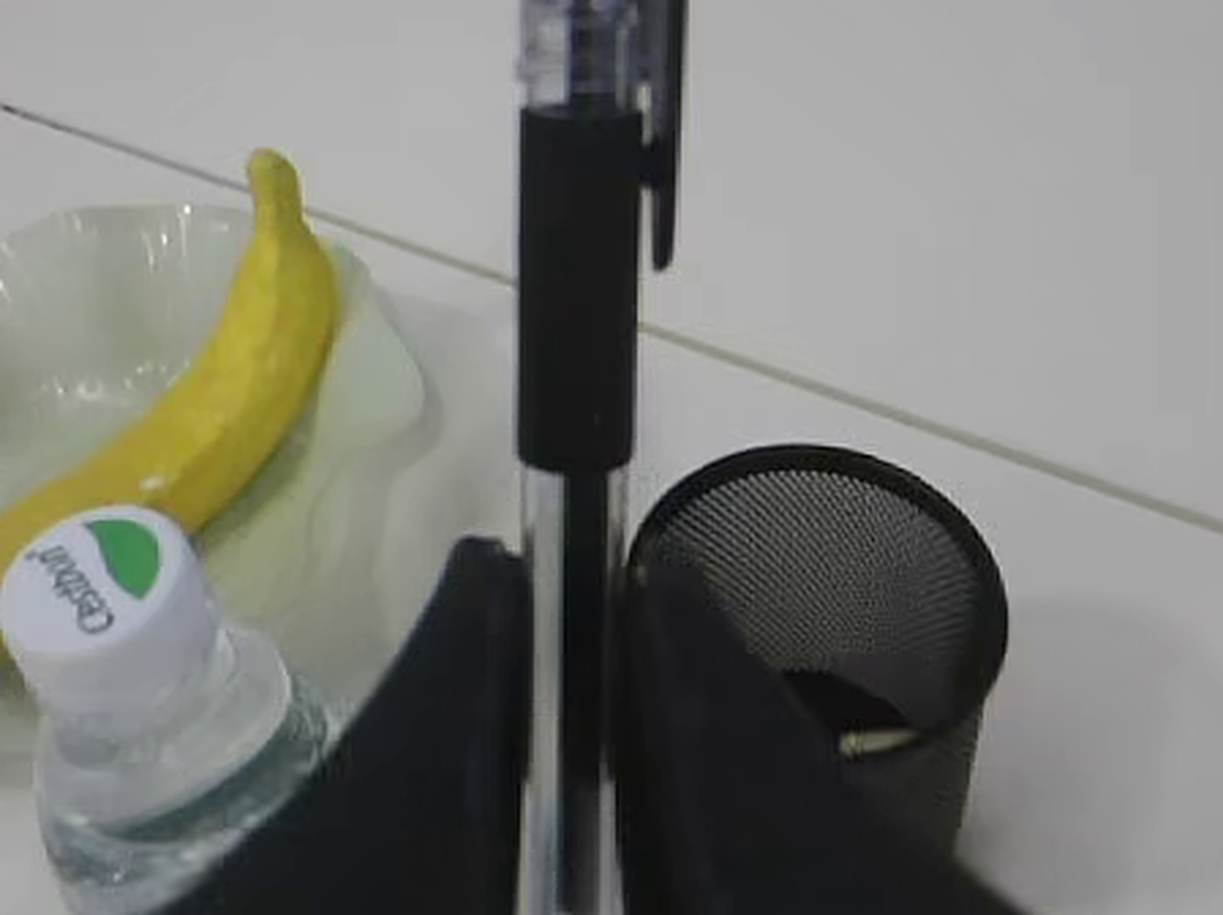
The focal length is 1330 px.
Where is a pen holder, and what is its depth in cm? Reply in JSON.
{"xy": [848, 573], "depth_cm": 34.9}
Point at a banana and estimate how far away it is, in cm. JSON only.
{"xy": [186, 456], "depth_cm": 43.9}
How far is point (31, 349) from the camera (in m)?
0.50
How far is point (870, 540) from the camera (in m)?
0.34
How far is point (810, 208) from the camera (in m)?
0.56
